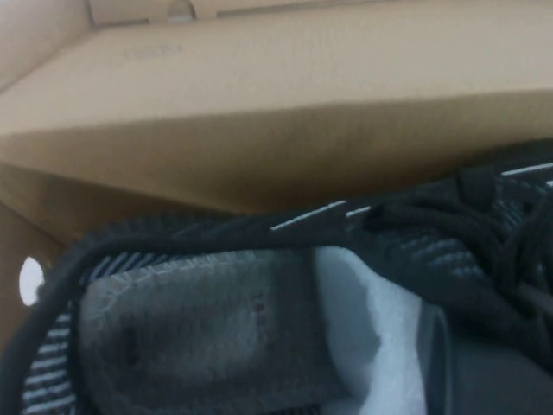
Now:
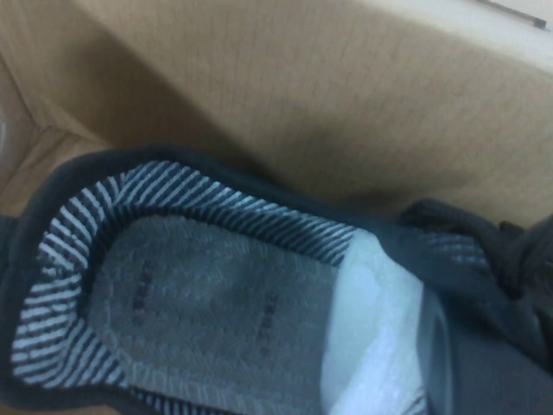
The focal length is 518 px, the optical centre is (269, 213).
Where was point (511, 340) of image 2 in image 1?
on the gripper
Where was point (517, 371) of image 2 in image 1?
on the gripper
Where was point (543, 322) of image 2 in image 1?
on the gripper
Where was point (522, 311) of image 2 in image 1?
on the gripper
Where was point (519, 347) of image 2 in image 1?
on the gripper
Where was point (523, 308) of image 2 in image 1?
on the gripper
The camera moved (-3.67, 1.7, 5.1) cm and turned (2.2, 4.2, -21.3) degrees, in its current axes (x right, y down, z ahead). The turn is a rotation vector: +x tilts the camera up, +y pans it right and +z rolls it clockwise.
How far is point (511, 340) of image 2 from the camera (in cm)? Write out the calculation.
Match in image 1: it moves with the camera, so can't triangulate
Depth by eye ≈ 8.7 cm
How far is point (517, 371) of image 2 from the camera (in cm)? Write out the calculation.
Match in image 1: it moves with the camera, so can't triangulate
Depth by eye ≈ 7.8 cm
